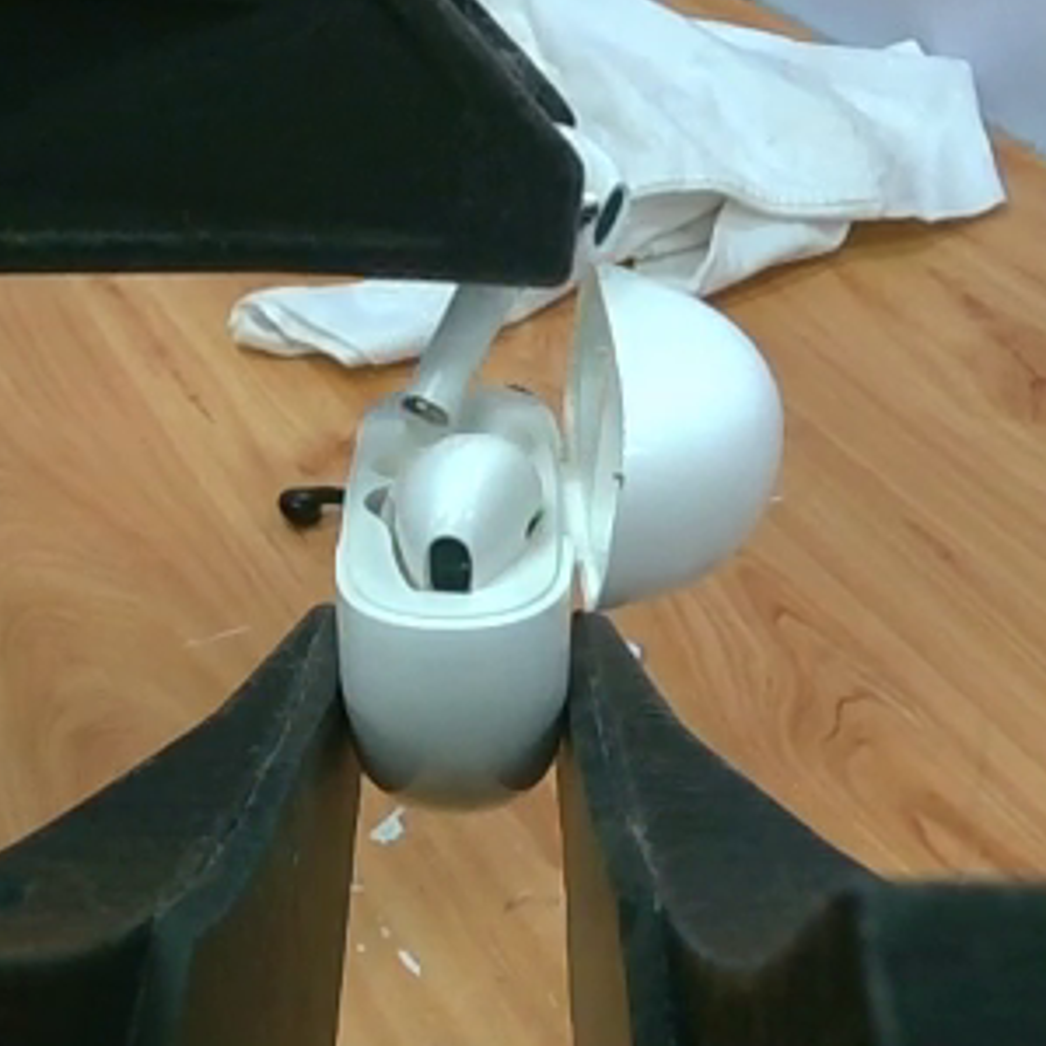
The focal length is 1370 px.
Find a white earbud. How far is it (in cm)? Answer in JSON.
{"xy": [467, 502], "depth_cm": 11.4}
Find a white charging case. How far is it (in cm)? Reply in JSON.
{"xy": [659, 460], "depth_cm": 10.8}
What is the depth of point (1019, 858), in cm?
37.6
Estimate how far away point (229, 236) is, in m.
0.12
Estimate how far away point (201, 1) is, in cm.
11.0
